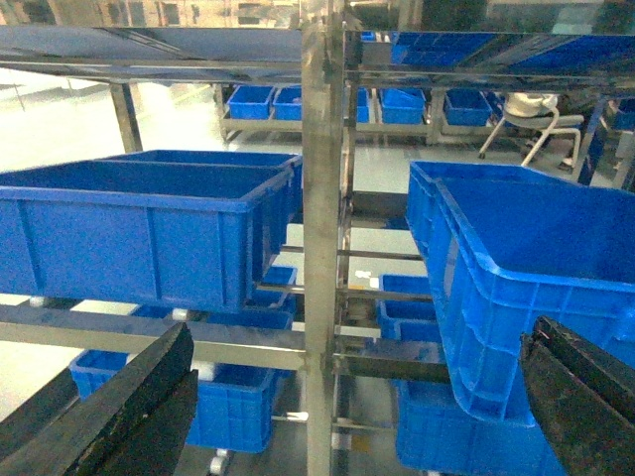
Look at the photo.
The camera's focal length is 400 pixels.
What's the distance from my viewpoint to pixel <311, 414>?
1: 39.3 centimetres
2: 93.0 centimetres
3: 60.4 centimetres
3
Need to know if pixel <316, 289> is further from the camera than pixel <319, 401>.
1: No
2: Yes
1
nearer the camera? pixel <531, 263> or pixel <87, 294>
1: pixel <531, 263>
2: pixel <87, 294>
2
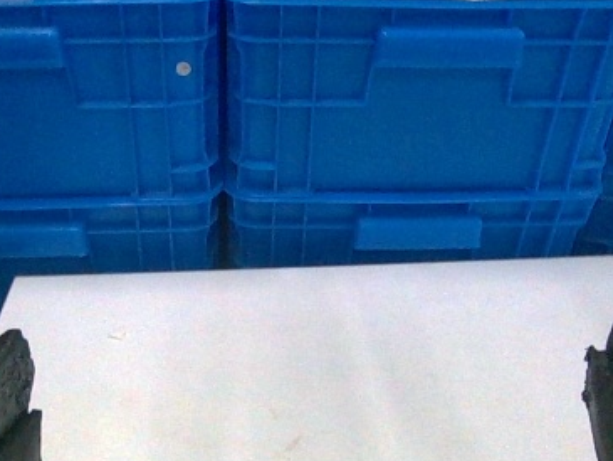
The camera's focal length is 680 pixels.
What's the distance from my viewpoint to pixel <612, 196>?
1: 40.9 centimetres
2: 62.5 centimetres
2
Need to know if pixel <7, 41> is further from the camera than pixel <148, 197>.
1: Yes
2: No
2
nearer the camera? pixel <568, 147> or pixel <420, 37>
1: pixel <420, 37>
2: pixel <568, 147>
1
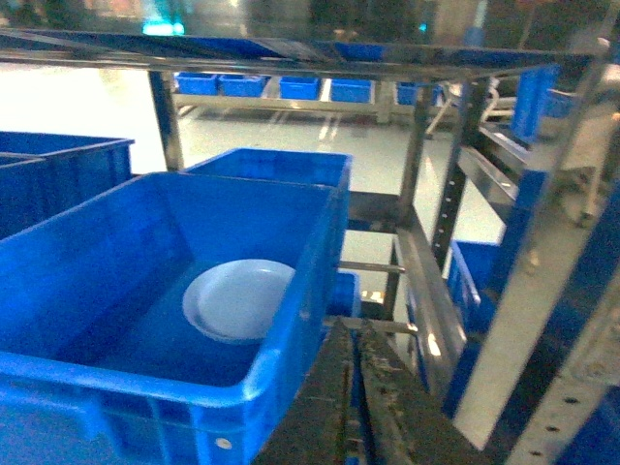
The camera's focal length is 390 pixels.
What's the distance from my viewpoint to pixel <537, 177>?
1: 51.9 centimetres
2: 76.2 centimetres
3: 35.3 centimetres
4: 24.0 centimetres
4
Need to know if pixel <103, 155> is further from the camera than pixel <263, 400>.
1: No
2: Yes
2
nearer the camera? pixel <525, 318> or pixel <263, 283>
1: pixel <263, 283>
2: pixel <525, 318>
2
